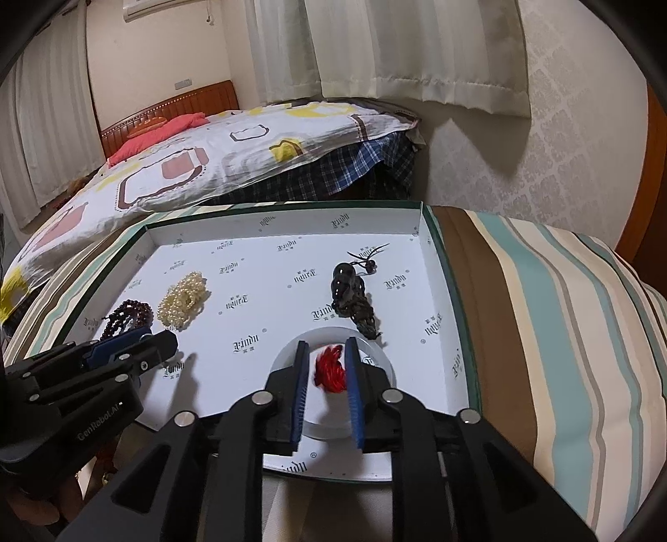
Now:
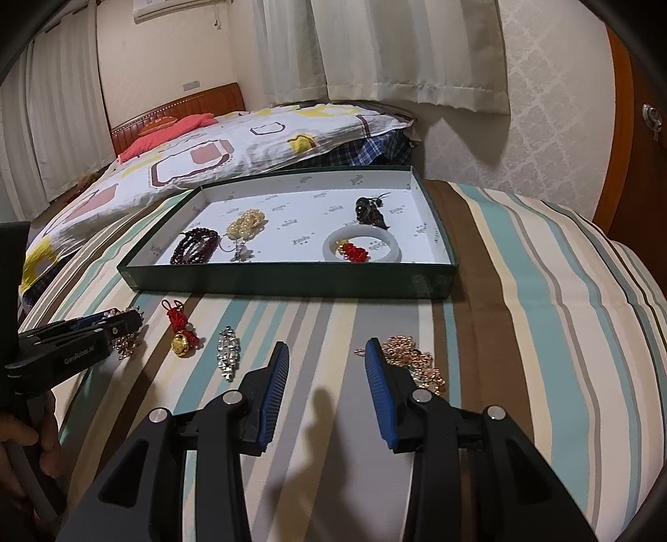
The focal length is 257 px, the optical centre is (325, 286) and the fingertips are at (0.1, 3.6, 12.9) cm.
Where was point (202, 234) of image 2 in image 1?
[134, 309]
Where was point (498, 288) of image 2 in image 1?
[532, 444]
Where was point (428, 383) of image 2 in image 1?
out of view
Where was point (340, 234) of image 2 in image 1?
[306, 339]
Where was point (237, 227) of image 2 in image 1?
[167, 308]
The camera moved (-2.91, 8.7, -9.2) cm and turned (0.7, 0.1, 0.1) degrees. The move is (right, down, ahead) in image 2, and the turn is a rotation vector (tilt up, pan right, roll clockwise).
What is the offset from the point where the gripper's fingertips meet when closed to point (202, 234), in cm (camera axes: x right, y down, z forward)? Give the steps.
Match in image 1: (134, 309)
Lens distortion: too large to triangulate
Depth by eye ≈ 27.5 cm
Right of the camera ≈ -14.7 cm
Down from the camera ≈ -6.2 cm
Offset = (right, down, depth) - fingertips = (-14.7, -6.2, 27.5) - (0.1, 3.6, 12.9) = (-14.8, -9.8, 14.6) cm
Between the fingers? no
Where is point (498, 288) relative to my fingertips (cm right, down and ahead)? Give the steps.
Match in image 1: (532, 444)
Lens distortion: too large to triangulate
Depth by eye ≈ 18.0 cm
Right of the camera ≈ 14.5 cm
Down from the camera ≈ 0.2 cm
Offset = (right, down, depth) - fingertips = (14.5, 0.2, 18.0) - (0.1, 3.6, 12.9) = (14.4, -3.4, 5.1) cm
Between the fingers? no
